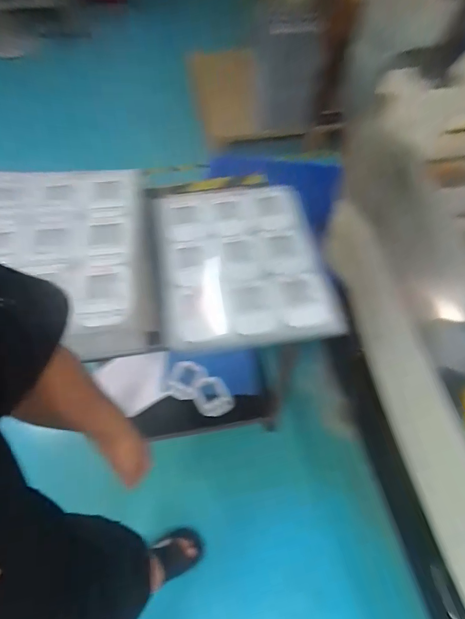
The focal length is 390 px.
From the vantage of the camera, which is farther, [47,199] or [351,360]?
[351,360]

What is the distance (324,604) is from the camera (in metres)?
1.047

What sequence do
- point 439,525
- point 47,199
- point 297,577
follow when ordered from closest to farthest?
point 439,525 < point 47,199 < point 297,577

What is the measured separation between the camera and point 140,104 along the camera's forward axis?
88.1 centimetres

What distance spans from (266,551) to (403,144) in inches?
43.53

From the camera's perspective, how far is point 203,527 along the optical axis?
1.120 meters

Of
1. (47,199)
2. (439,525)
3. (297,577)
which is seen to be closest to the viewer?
(439,525)

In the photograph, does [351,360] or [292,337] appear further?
[351,360]

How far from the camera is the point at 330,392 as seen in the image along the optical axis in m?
1.156

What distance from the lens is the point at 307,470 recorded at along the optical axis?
1154 millimetres

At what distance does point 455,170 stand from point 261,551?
116.8 centimetres

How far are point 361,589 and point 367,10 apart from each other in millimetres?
2125

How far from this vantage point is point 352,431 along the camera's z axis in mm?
1148

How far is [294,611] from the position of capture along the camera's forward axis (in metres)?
1.056

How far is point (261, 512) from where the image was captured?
44.75 inches

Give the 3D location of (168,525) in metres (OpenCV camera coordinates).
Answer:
(-0.184, 0.625, 1.108)

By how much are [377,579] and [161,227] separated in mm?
1090

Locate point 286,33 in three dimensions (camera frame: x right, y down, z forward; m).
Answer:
(0.249, -1.258, 1.772)

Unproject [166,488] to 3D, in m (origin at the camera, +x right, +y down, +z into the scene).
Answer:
(-0.195, 0.530, 1.134)

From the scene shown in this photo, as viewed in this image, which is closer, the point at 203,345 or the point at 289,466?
the point at 203,345

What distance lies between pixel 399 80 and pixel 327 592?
1.264 meters

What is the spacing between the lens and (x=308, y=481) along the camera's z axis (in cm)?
114.9

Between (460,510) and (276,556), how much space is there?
62.8 cm
